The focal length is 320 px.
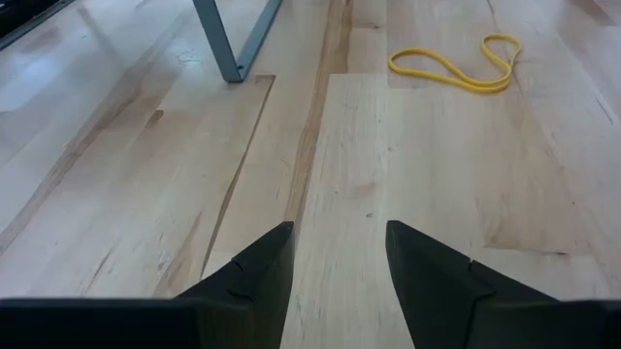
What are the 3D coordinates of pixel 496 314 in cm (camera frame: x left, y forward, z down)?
(-3.1, 5.3, 2.3)

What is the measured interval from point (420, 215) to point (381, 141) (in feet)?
0.186

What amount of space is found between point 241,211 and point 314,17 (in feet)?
0.759

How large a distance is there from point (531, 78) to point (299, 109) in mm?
165

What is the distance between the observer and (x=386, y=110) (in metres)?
0.214

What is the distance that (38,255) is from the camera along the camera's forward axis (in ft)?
0.556

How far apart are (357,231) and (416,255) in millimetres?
78

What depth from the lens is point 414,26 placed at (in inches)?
11.09

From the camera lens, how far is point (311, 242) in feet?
0.514

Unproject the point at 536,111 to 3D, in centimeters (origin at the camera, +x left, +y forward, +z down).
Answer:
(-14.2, 19.8, -4.2)

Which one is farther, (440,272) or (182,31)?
(182,31)

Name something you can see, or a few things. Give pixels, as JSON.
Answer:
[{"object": "yellow rubber band", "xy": [454, 71]}]

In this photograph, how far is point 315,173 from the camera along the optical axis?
18.5 centimetres

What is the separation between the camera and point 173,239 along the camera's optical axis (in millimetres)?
166

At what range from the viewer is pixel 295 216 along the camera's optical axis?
0.167 m

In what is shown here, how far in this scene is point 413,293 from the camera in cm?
8.4

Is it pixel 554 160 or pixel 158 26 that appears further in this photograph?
pixel 158 26

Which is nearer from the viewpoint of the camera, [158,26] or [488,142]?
[488,142]
